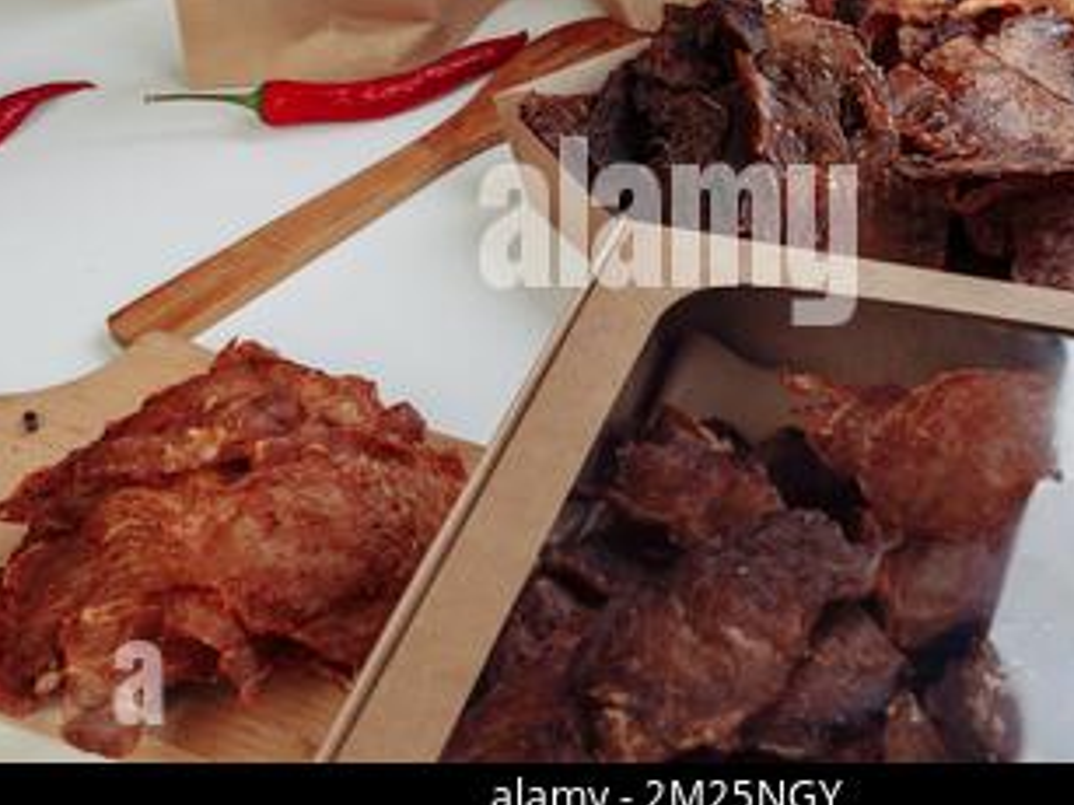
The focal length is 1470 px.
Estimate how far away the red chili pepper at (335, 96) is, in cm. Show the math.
Edges: (146, 101), (527, 39)
Real size ≈ 12.7 cm
Apparent size = √((527 - 146)² + (101 - 39)²) = 386 px
Depth = focal length × real size / apparent size = 1470 × 12.7 / 386 = 48.4 cm
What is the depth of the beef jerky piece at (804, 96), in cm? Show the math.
Edges: (787, 7), (787, 165)
Real size ≈ 4.3 cm
Apparent size = 165 - 7 = 158 px
Depth = focal length × real size / apparent size = 1470 × 4.3 / 158 = 40.0 cm
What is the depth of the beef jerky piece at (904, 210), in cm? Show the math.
Edges: (886, 151), (886, 261)
Real size ≈ 2.8 cm
Apparent size = 261 - 151 = 110 px
Depth = focal length × real size / apparent size = 1470 × 2.8 / 110 = 37.4 cm
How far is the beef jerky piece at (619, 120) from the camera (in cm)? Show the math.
Edges: (623, 62), (635, 163)
Real size ≈ 2.8 cm
Apparent size = √((635 - 623)² + (163 - 62)²) = 102 px
Depth = focal length × real size / apparent size = 1470 × 2.8 / 102 = 40.4 cm
